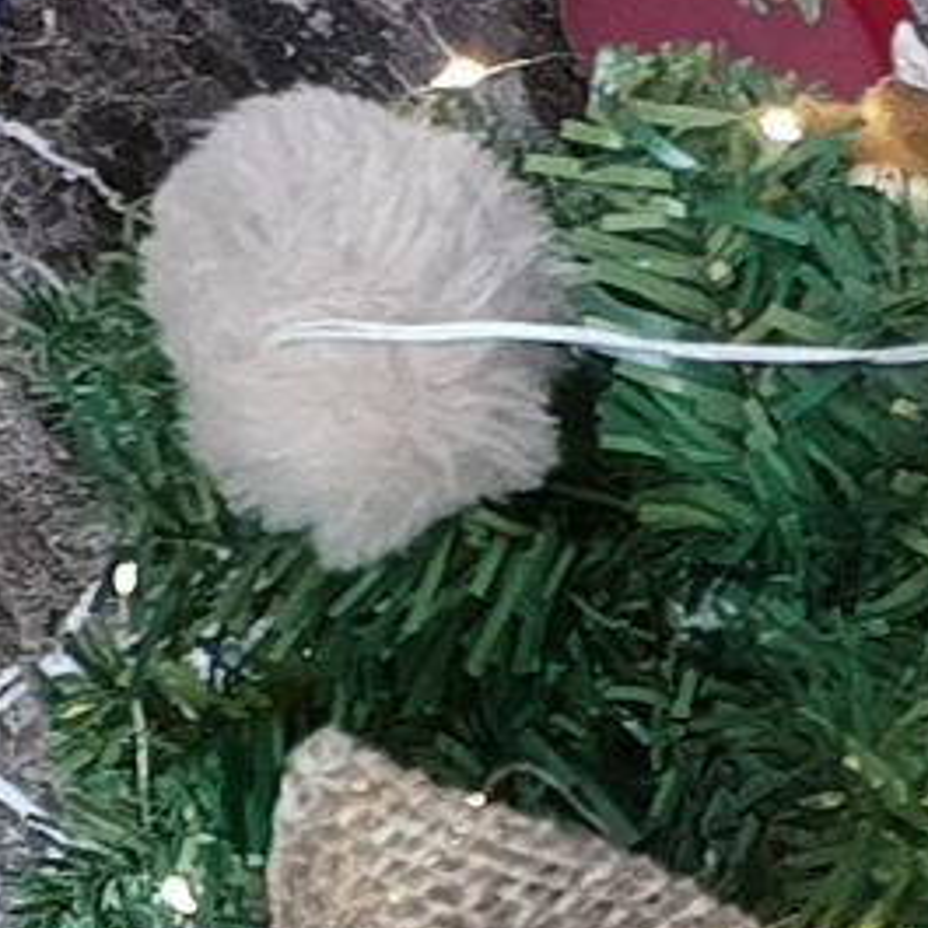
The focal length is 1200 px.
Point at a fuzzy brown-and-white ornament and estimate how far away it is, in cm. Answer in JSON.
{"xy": [316, 204], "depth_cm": 12.8}
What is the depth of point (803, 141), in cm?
13.5
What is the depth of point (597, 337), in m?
0.117
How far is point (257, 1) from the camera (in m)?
0.370
